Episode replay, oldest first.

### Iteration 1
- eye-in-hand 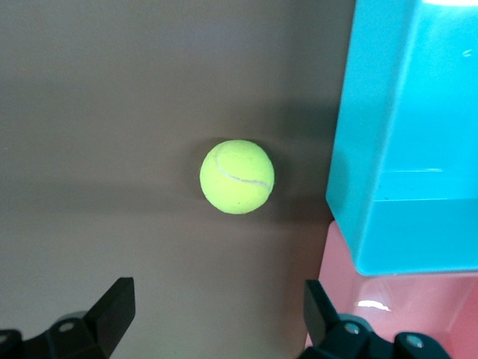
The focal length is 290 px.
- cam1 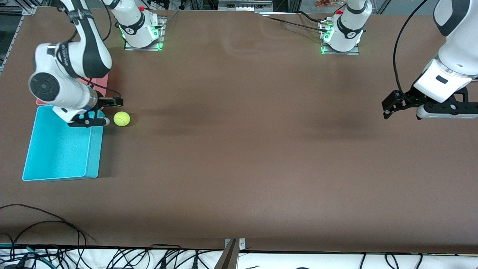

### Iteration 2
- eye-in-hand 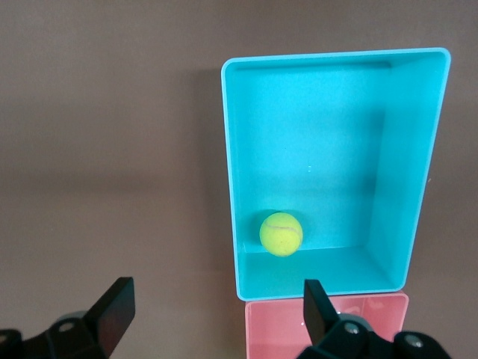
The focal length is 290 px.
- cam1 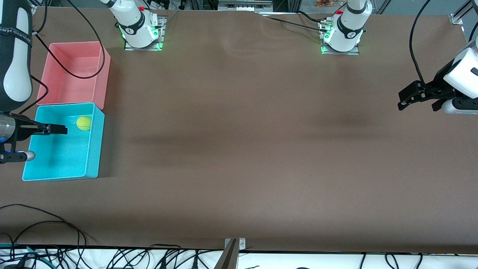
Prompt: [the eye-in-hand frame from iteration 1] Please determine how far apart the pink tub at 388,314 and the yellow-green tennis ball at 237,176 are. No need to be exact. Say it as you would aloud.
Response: Three hundred twenty-six millimetres.


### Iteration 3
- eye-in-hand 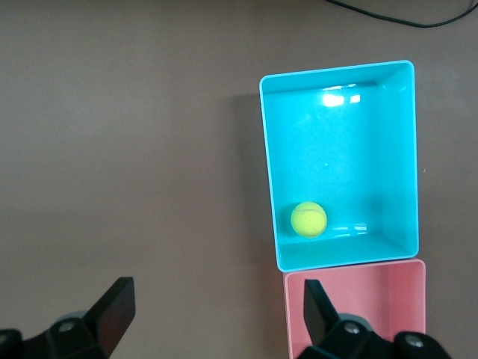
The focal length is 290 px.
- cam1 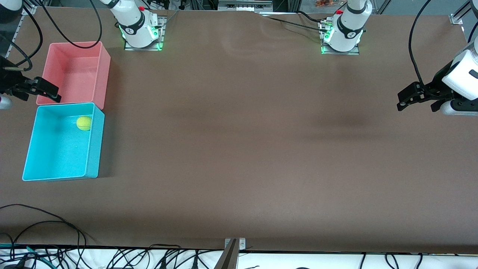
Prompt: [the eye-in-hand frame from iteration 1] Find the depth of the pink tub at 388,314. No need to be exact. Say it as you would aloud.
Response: Four hundred three millimetres.

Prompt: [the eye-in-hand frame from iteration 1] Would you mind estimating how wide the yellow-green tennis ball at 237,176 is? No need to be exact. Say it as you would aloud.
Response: Sixty-eight millimetres.

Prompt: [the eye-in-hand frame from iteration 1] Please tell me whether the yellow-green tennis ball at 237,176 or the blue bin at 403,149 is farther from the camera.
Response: The blue bin.

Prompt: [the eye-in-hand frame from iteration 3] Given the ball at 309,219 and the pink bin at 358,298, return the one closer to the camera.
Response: The ball.

